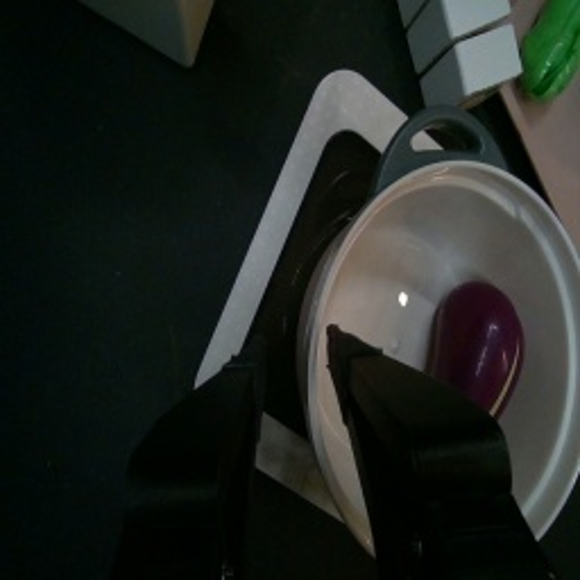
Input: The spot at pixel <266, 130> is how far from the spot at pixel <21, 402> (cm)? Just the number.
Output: 14.8
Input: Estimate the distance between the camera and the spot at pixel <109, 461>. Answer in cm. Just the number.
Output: 16.7
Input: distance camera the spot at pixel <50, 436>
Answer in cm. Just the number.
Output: 16.4
